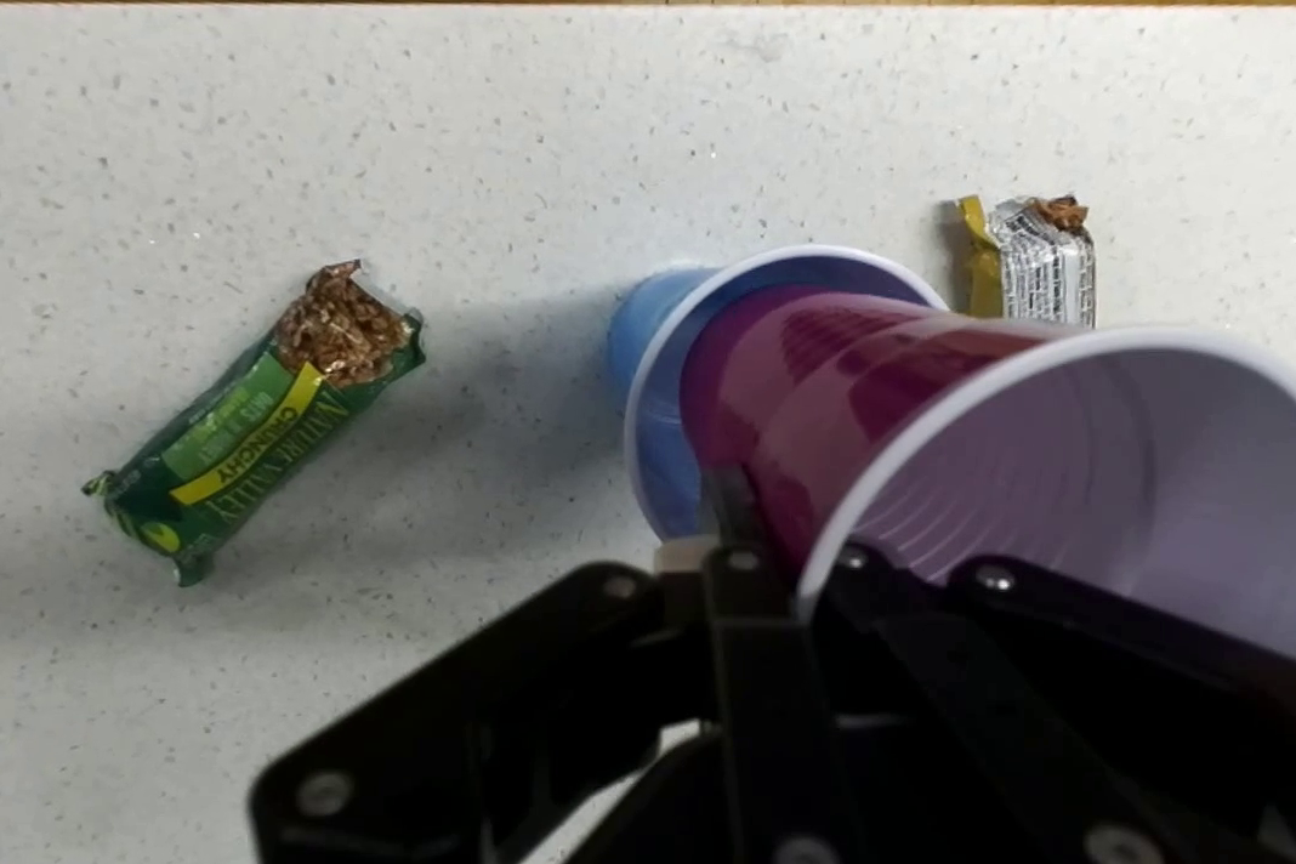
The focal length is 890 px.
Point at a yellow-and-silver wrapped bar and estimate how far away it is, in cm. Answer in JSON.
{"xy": [1046, 261], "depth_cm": 32.1}
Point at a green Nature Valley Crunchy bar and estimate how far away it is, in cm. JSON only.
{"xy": [244, 443], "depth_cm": 29.6}
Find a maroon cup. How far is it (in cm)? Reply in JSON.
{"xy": [831, 390], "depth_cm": 14.7}
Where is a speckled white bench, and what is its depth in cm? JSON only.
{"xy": [20, 716], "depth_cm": 33.7}
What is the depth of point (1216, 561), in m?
0.158
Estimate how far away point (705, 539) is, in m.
0.147
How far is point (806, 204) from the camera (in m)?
0.327
